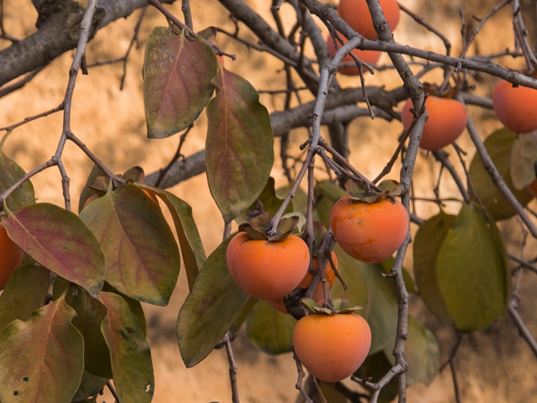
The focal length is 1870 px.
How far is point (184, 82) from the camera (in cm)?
128.9
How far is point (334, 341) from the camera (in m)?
1.29
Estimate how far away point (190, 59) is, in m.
1.29
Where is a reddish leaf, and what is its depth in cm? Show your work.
Pixel: (236, 145)
Endpoints: (235, 74), (236, 215)
Size in the image = √((236 - 235)² + (215 - 74)²) = 141 px
Actual size ≈ 9.8 cm
Depth = focal length × actual size / size in the image = 1870 × 9.8 / 141 = 130.0 cm
